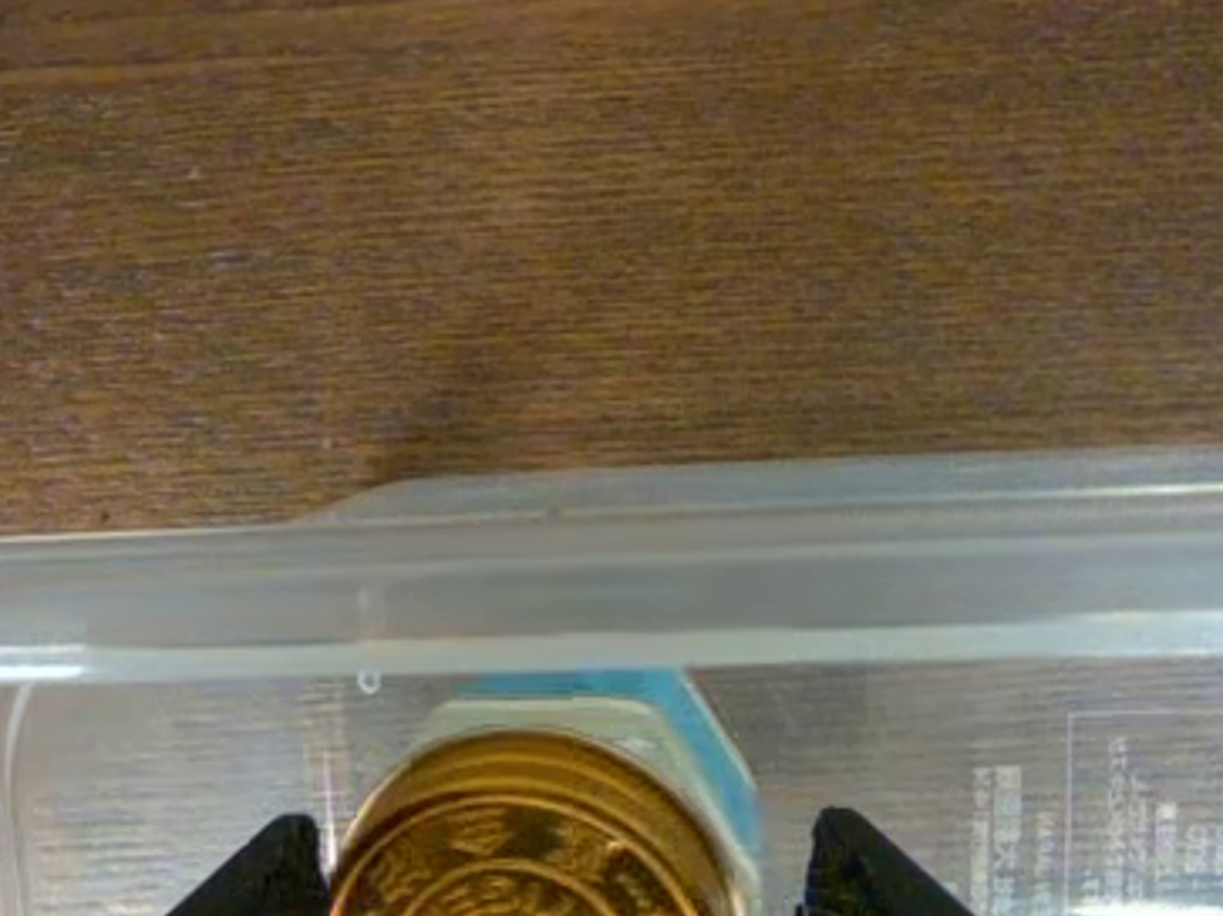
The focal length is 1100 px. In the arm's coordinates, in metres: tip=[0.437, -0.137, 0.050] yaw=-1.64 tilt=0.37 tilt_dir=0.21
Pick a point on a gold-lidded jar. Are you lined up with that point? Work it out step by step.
Gold-lidded jar: pixel (540, 904)
Spot straight below the gripper: (565, 870)
Error right in the picture ≈ -0.002 m
Error up in the picture ≈ 0.000 m
Picture right, in the arm's axes = (cos(yaw), sin(yaw)) = (cos(-1.64), sin(-1.64)) = (-0.069, -0.998)
Picture up, in the arm's axes = (-sin(yaw), cos(yaw)) = (0.998, -0.069)
Move = error right × picture right + error up × picture up = -0.002 × (-0.069, -0.998) + 0.000 × (0.998, -0.069) = (0.000, 0.002) m
Goal = tip + move = (0.437, -0.137) + (0.000, 0.002) = (0.437, -0.135) m
Distance to move = √(0.000² + 0.002²) = 0.002 m
Lined up (within 0.02 m)? 0.002 < 0.02, so yes
